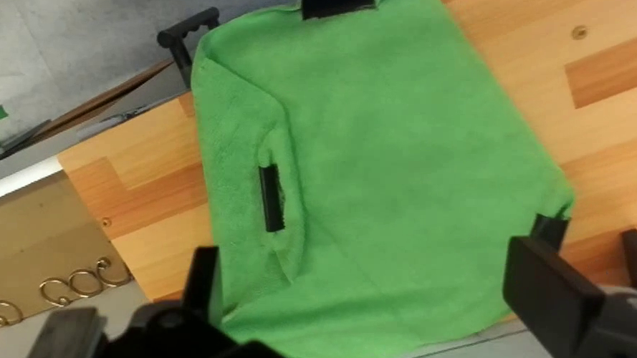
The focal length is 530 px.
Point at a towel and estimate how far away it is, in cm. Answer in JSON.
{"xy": [354, 98], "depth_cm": 33.5}
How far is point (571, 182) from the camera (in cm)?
33.9
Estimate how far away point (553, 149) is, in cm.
33.2
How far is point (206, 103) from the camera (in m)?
0.340
